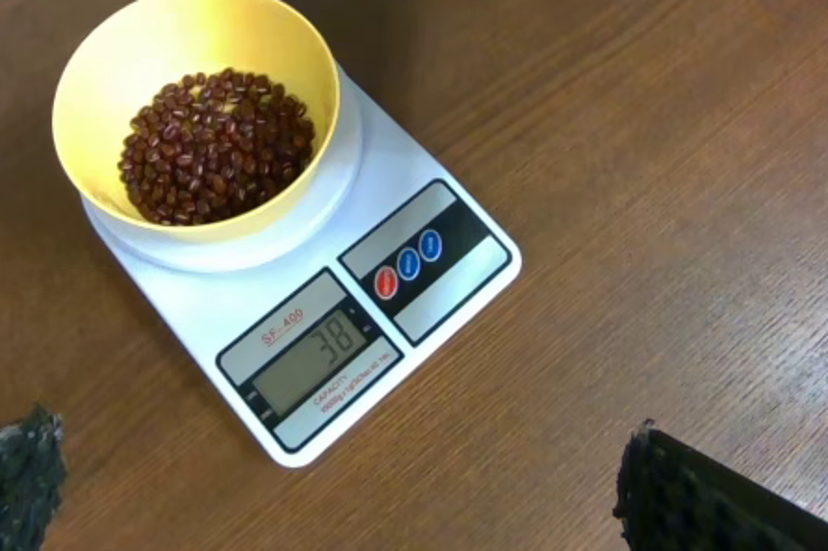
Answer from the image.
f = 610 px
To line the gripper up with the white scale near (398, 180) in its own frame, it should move 2.4 cm right and 3.3 cm down.
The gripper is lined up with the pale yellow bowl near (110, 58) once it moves 10.9 cm left and 2.8 cm up.
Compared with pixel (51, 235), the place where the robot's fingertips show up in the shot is lower.
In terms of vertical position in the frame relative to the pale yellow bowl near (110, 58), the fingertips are further down.
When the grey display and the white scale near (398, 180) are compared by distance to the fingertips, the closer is the grey display.
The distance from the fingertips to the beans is 21.4 cm.
